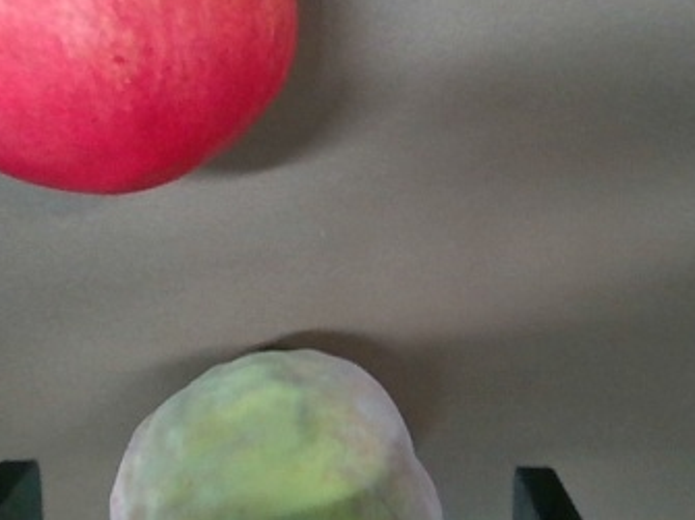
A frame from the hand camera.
**the depth at the yellow-green fruit at 274,512 (inches)? Round it. Number only.**
6

